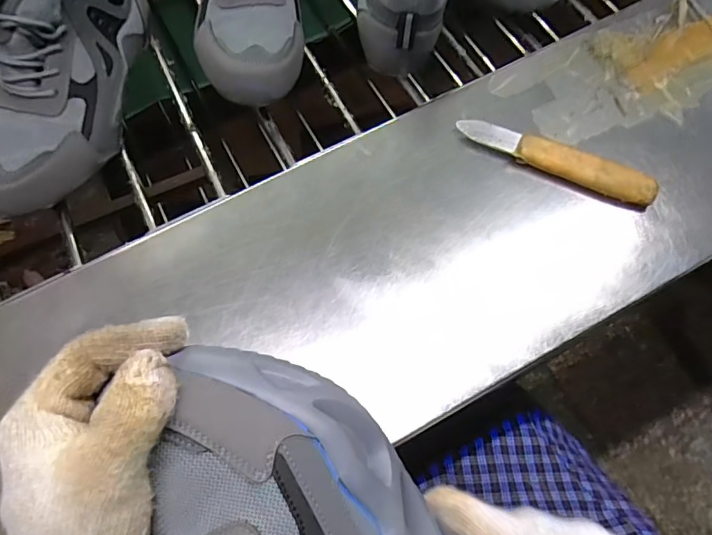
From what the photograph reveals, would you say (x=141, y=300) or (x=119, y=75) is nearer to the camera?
(x=141, y=300)

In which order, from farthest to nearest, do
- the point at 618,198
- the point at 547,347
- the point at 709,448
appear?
1. the point at 709,448
2. the point at 618,198
3. the point at 547,347

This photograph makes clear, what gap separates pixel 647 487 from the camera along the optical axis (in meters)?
0.96

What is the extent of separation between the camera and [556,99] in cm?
44.0

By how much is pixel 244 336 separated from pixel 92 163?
0.23m

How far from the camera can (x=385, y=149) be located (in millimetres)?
426

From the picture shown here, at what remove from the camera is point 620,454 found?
984 mm

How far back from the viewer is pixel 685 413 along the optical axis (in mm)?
1005

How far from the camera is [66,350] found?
0.24 meters

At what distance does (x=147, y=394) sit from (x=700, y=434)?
3.718ft

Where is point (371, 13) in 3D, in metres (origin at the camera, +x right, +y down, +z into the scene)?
(0.015, -0.236, 0.462)

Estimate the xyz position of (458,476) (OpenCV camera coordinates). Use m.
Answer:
(0.091, 0.186, 0.441)

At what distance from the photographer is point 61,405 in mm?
233

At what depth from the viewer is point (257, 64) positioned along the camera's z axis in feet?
1.43

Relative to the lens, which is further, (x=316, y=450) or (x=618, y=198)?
(x=618, y=198)

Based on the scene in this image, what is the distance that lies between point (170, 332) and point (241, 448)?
0.231ft

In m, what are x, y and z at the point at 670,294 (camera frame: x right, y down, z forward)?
(0.669, 0.057, 1.055)

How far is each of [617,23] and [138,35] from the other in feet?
1.52

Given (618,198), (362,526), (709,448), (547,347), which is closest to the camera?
(362,526)

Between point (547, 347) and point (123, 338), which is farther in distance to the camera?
point (547, 347)

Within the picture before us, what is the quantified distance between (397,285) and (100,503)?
0.774 feet

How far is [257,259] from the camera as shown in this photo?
394 millimetres

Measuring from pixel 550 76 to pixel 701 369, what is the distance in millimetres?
913
